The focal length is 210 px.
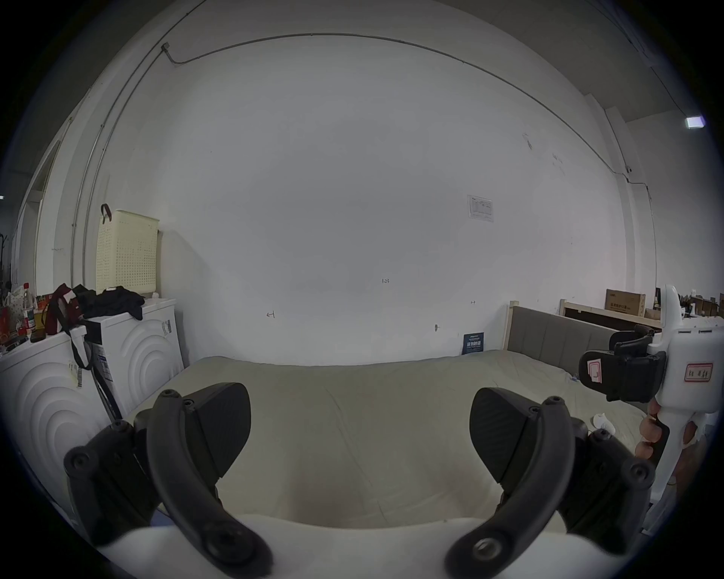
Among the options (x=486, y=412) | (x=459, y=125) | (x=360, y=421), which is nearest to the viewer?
(x=486, y=412)

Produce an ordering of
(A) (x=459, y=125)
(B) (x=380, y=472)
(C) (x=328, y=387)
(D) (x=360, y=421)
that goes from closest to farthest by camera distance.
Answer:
1. (B) (x=380, y=472)
2. (D) (x=360, y=421)
3. (C) (x=328, y=387)
4. (A) (x=459, y=125)

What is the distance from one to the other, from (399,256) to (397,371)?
63.2 centimetres

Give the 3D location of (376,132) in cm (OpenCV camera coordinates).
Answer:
(8.5, -98.1, 109.2)

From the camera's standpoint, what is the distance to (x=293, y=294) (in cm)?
112.1

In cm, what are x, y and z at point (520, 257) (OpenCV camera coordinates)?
(119.8, -25.3, 132.6)

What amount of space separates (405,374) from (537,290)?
1348mm

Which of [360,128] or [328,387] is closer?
[328,387]

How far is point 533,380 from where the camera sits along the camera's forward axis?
0.788m

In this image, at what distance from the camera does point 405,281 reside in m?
1.206

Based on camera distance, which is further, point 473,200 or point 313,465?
point 473,200

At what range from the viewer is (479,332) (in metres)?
1.318

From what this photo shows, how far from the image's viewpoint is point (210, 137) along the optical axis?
93.0 centimetres

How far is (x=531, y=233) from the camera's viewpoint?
4.350 feet

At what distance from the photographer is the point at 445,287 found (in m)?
1.249

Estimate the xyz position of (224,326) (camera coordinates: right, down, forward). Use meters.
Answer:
(-0.808, 0.212, 1.077)

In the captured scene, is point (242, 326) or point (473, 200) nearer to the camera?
point (242, 326)

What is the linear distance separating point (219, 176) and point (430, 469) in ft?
5.465

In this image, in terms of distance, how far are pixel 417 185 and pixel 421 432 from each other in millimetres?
1248

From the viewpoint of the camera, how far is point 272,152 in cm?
101.9

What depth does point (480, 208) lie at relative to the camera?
124.0 cm

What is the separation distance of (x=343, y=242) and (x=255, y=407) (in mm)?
895

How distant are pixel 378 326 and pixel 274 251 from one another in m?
0.717
